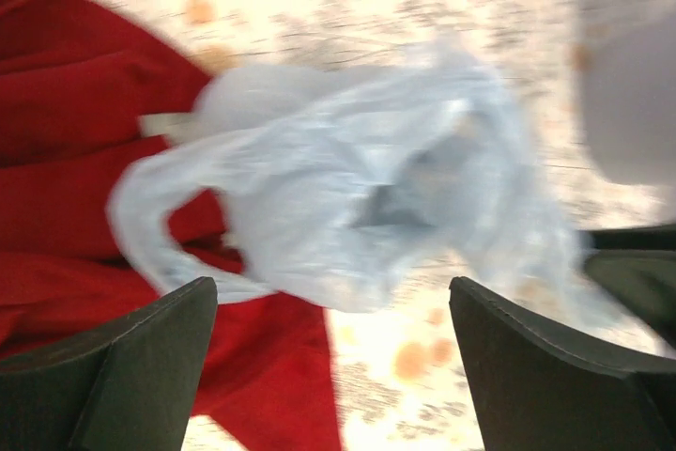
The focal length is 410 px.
Which direction, left or right, aligns the end effector with the bag seen at <363, 188>? Reply in plain English.
=> The answer is right.
Along the approach direction, how far is the bag seen at <363, 188> past the fingertips (cm)? Reply in plain English.
=> Looks like 8.5 cm.
